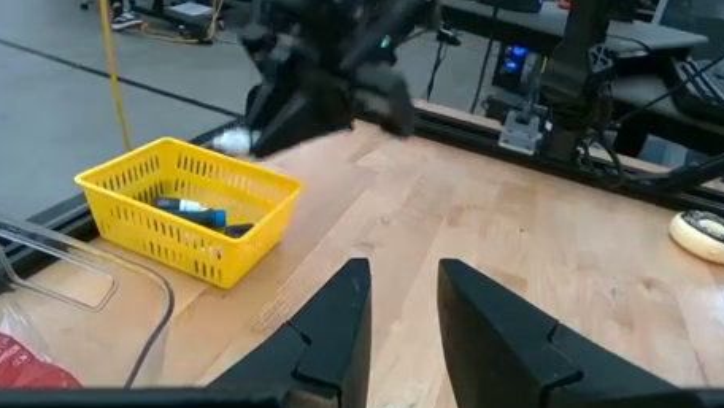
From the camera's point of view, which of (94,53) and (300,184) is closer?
(300,184)

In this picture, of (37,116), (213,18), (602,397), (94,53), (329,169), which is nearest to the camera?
(602,397)

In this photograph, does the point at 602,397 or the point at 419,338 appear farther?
the point at 419,338

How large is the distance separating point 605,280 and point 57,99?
287.4cm

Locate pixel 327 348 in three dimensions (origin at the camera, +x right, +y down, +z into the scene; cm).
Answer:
(-0.5, 1.9, 6.9)

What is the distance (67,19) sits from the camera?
12.990 ft

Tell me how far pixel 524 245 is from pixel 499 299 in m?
0.476

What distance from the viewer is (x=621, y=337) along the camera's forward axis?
0.431 metres

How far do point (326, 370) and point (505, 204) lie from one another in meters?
0.576

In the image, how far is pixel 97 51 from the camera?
3.403 meters

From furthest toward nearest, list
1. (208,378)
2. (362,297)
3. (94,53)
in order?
1. (94,53)
2. (208,378)
3. (362,297)

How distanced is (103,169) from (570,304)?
1.366 ft

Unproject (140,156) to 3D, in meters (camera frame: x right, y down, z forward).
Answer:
(-0.197, -0.042, 0.453)

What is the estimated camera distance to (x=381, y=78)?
1.166 feet

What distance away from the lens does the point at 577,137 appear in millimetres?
713

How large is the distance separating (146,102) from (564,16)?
239.3cm

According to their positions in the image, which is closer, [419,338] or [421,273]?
[419,338]

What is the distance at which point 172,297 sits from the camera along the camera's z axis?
14.57 inches

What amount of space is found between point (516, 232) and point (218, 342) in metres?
0.340

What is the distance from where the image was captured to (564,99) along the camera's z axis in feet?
2.240

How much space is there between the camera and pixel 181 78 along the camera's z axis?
325.1 centimetres

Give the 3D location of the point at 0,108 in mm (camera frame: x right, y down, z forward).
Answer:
(-1753, -461, 2431)

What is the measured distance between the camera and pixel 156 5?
4.162m
